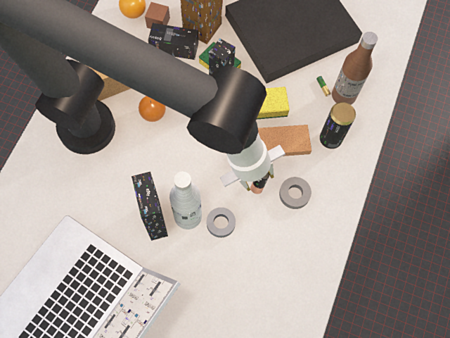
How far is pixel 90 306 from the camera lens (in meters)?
1.099

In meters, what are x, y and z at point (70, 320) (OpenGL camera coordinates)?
(-0.306, -0.301, -1.088)

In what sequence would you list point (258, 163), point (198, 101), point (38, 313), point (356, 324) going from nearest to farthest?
1. point (198, 101)
2. point (258, 163)
3. point (38, 313)
4. point (356, 324)

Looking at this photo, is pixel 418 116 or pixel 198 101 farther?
pixel 418 116

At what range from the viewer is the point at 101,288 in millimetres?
1113

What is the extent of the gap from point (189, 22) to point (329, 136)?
1.403 ft

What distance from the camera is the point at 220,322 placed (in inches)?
43.52

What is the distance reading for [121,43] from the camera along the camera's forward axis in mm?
829

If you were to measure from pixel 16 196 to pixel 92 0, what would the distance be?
1281mm

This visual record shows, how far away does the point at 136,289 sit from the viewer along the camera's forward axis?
1073mm

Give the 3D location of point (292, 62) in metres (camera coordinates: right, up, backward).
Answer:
(0.156, 0.248, -1.277)

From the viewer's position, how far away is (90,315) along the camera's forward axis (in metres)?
1.094

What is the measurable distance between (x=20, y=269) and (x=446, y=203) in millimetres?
1460

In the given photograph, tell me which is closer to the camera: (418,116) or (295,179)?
(295,179)

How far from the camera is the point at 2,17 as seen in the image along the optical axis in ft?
2.694

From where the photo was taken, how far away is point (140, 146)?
1240 millimetres

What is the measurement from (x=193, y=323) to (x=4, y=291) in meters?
0.387

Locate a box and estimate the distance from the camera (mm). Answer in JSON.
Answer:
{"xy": [291, 32], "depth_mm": 1307}
